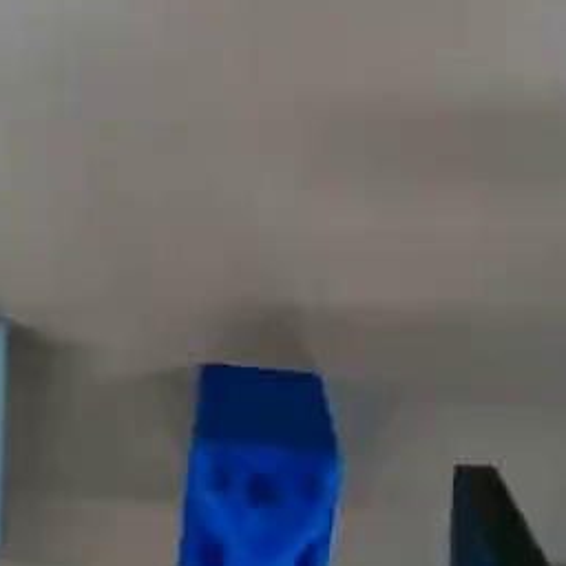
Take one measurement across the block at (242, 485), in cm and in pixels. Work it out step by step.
Actual size ≈ 4.2 cm
Edges: (188, 480), (336, 495)
Apparent size = √((336 − 188)² + (495 − 480)²) = 149 px
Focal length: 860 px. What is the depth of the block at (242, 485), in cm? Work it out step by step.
Depth = focal length × actual size / apparent size = 860 × 4.2 / 149 = 24.2 cm
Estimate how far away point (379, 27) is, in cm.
29.9
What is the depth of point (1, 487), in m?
0.32
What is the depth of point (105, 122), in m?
0.30
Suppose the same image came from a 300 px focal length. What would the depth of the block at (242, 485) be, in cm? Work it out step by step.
Depth = focal length × actual size / apparent size = 300 × 4.2 / 149 = 8.5 cm
